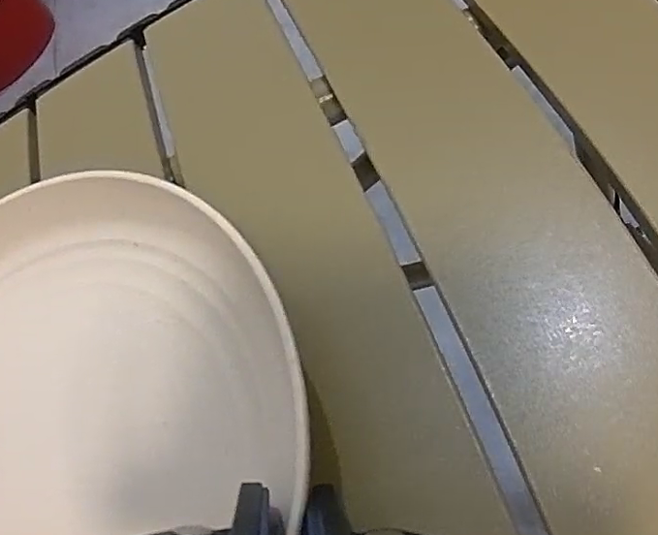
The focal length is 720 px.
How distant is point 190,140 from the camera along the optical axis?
0.249m

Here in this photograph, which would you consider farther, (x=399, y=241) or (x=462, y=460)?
(x=399, y=241)

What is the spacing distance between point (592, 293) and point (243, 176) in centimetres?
11.6

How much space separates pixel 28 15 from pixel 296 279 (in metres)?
1.262

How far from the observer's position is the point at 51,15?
1314 mm

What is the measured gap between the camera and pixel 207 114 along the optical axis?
0.253m

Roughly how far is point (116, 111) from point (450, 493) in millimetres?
197

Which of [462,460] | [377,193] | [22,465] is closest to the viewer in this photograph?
[462,460]

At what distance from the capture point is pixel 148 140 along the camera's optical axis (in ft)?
0.847

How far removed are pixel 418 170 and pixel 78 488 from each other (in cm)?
13.1

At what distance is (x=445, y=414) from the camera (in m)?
0.170

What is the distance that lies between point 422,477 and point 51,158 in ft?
0.653

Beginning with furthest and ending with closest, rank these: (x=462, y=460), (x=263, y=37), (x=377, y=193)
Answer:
1. (x=263, y=37)
2. (x=377, y=193)
3. (x=462, y=460)

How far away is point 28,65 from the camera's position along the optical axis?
1258mm

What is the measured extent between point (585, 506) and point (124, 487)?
0.374 feet

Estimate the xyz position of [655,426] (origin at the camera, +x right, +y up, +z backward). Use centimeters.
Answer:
(7.6, -3.5, -15.1)

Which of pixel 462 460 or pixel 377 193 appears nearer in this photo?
pixel 462 460

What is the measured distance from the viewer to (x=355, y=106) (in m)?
0.228

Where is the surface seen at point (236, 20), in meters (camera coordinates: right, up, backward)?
(-0.036, 0.099, -0.274)

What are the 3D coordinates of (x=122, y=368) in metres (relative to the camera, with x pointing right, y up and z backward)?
(-0.055, -0.027, -0.187)

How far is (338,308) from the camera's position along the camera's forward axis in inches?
7.68

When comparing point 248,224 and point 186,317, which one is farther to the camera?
point 248,224

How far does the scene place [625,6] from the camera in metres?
0.212
